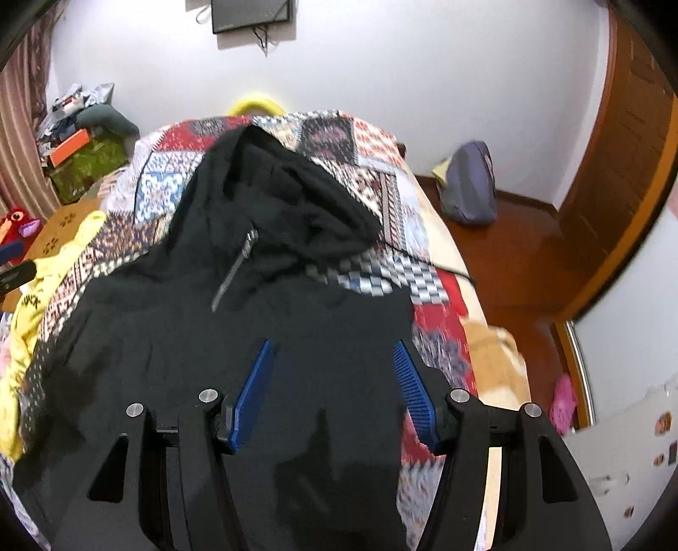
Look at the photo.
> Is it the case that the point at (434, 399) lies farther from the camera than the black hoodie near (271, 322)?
no
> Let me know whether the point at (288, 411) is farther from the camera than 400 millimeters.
no
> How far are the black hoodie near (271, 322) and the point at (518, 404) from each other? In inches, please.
12.6 inches
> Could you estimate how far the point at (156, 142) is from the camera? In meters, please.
0.524 meters
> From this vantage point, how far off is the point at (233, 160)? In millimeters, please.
301 millimeters
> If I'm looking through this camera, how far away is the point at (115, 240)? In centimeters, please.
46.2 centimeters
